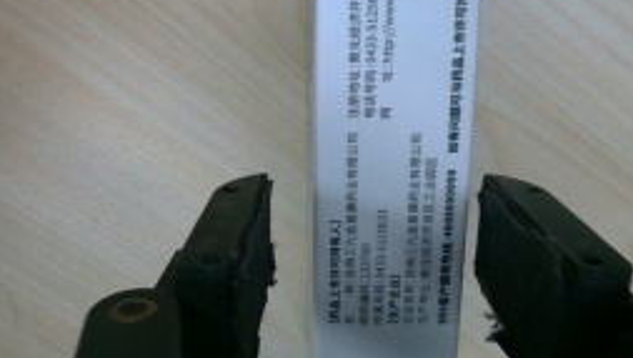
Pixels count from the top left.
the depth at the point at (x=53, y=311)? (Unit: mm) No need to be exact.

approximately 202 mm

What depth would a depth sensor at the camera report for the carton at (x=401, y=133)? (Unit: mm) No need to be exact.

approximately 80 mm

I'd like to know the distance between the point at (x=71, y=63) and the carton at (x=401, y=133). (Unit: mm) No need to be exact.

approximately 142 mm

distance from camera to the point at (x=163, y=224)? (Unit: mm) No need to be exact.

approximately 195 mm

What's the camera depth reading for the point at (x=624, y=143)? (Unit: mm) No need to be exact.

approximately 194 mm

How far away does the point at (x=71, y=63) sit from the point where this was shot? (Unit: mm) No need to be exact.

approximately 182 mm

The point at (x=158, y=244) or the point at (x=489, y=249): which one is nearer the camera?

the point at (x=489, y=249)

